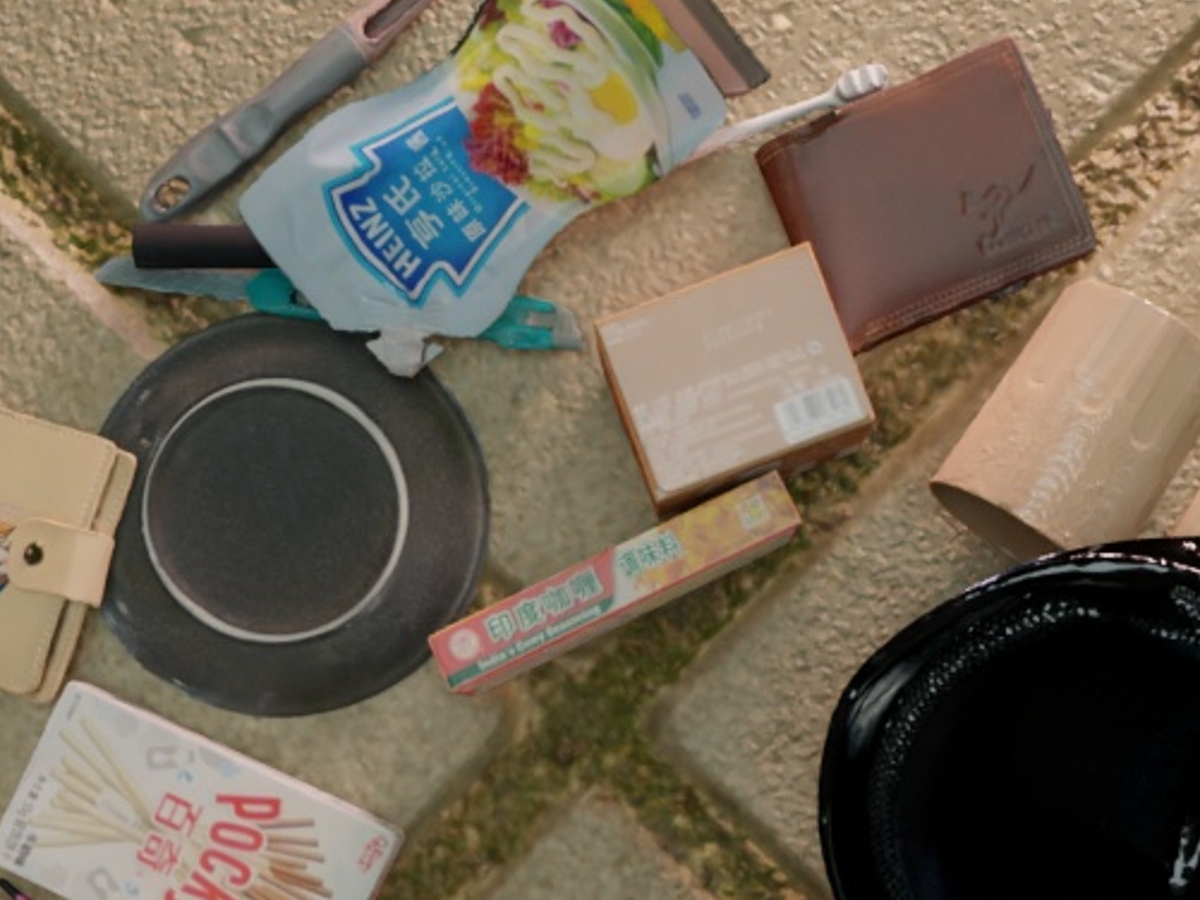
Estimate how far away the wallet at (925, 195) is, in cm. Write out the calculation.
Edge pixels: (786, 236), (1053, 124)
Real span ≈ 12.4 cm
Span in the image = √((1053 - 786)² + (236 - 124)²) = 290 px
Focal length ≈ 2200 px
Depth = focal length × real span / span in the image = 2200 × 12.4 / 290 = 94.1 cm
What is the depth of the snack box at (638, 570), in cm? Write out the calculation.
Edge pixels: (440, 674), (794, 502)
Real span ≈ 16.3 cm
Span in the image = √((794 - 440)² + (674 - 502)²) = 394 px
Depth = focal length × real span / span in the image = 2200 × 16.3 / 394 = 91.0 cm
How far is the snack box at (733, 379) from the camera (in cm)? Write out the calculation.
Edge pixels: (623, 424), (849, 337)
Real span ≈ 9.9 cm
Span in the image = √((849 - 623)² + (424 - 337)²) = 242 px
Depth = focal length × real span / span in the image = 2200 × 9.9 / 242 = 90.0 cm
